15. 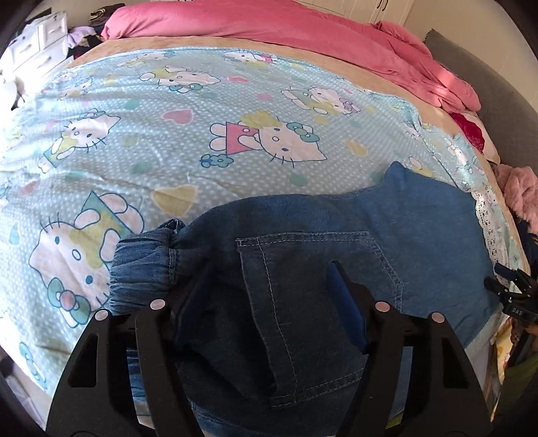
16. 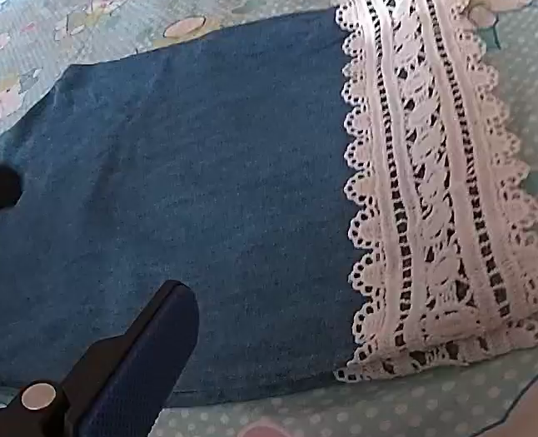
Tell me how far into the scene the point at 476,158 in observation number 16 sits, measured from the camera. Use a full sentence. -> The scene depth at the point at 476,158 in observation number 16 is 16.6 cm.
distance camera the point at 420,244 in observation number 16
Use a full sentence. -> The range from the camera to the point at 420,244 in observation number 16 is 16.6 cm.
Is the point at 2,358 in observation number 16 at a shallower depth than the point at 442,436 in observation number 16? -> No
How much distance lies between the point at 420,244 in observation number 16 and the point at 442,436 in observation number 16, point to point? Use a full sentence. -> As the crow flies, the point at 420,244 in observation number 16 to the point at 442,436 in observation number 16 is 6.5 cm.
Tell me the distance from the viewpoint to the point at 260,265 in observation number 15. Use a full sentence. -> The point at 260,265 in observation number 15 has a depth from the camera of 11.9 cm.
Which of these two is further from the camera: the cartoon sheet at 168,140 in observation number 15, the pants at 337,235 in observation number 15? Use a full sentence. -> Between the cartoon sheet at 168,140 in observation number 15 and the pants at 337,235 in observation number 15, the more distant from the lens is the cartoon sheet.
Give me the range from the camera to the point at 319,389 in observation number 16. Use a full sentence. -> The camera sees the point at 319,389 in observation number 16 at a depth of 16.6 cm.
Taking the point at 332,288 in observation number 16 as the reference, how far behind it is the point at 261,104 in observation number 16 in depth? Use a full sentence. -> The front-to-back separation from the point at 332,288 in observation number 16 back to the point at 261,104 in observation number 16 is 7.9 cm.
